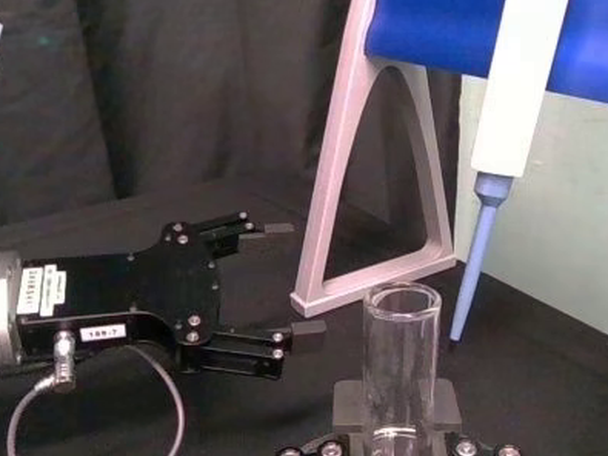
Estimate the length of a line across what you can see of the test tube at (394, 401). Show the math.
Physical size: about 1.6 cm
Endpoints: (363, 401), (432, 402)
Apparent size = sqrt((432 - 363)^2 + (402 - 401)^2) = 69 px
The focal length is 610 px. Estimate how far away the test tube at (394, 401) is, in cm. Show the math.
Distance = focal length * physical size / apparent size = 610 * 1.6 / 69 = 14.1 cm
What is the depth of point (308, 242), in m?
0.497
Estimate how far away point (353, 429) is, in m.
0.143
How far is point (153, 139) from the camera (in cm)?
73.5
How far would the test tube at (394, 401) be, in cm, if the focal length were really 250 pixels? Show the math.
Distance = focal length * physical size / apparent size = 250 * 1.6 / 69 = 5.8 cm
